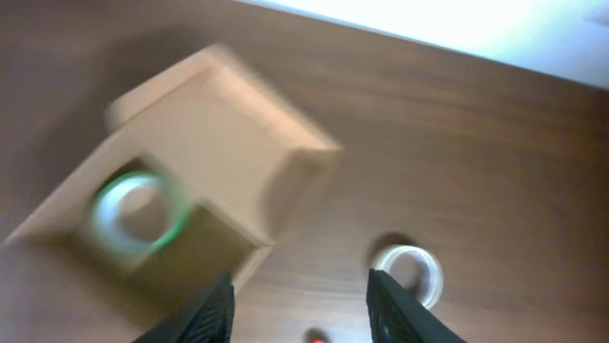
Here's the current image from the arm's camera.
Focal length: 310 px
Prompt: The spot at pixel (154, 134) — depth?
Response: approx. 41.4 centimeters

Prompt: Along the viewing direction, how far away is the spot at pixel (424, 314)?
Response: approx. 6.5 centimeters

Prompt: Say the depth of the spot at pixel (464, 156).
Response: approx. 50.9 centimeters

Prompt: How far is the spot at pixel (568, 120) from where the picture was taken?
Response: approx. 56.9 centimeters

